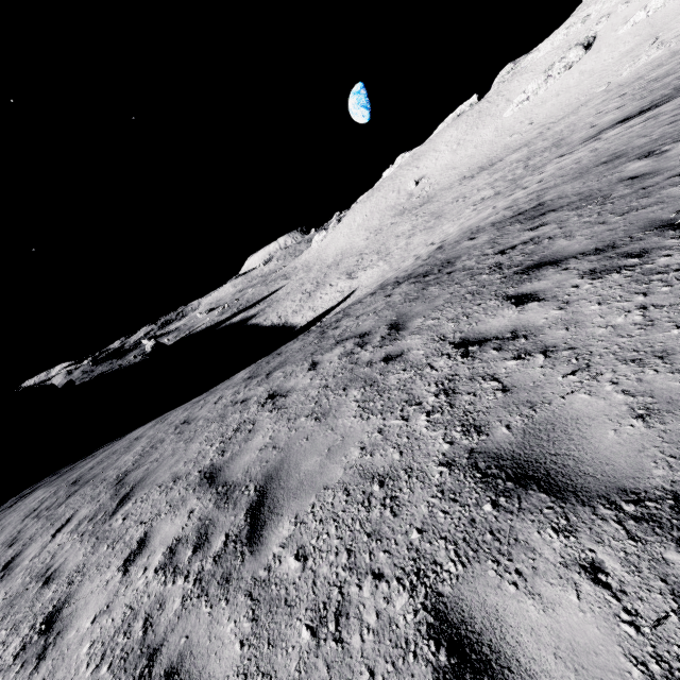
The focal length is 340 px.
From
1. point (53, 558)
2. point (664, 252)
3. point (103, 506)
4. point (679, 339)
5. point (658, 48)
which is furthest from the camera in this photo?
point (658, 48)

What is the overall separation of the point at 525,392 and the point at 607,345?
0.79m

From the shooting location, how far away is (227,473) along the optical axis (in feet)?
15.2

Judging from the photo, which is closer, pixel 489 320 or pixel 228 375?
pixel 489 320

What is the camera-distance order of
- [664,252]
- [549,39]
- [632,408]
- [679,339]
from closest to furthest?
[632,408], [679,339], [664,252], [549,39]

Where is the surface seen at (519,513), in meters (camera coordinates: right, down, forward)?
(1.07, 1.04, 2.04)

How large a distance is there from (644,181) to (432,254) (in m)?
7.74

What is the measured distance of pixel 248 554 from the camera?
9.85ft

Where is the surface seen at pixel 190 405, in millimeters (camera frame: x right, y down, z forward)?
(-5348, 2341, 12180)

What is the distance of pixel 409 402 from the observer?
3826mm

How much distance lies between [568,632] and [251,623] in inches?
77.8

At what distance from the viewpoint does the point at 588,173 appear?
10.1 m

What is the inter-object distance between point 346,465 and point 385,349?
8.85 feet

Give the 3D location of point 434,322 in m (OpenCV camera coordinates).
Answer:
(1.54, -0.29, 5.57)

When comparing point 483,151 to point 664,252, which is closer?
point 664,252

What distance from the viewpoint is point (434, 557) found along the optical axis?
6.84 ft

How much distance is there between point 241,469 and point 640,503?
4.08 meters

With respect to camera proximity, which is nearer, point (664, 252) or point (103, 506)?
point (664, 252)

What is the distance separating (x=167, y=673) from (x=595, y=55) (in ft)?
226

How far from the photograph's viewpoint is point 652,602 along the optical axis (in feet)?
4.64

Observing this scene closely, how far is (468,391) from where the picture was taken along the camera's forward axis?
11.1ft

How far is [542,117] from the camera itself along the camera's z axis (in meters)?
47.2

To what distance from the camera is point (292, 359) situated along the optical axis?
9.33 meters
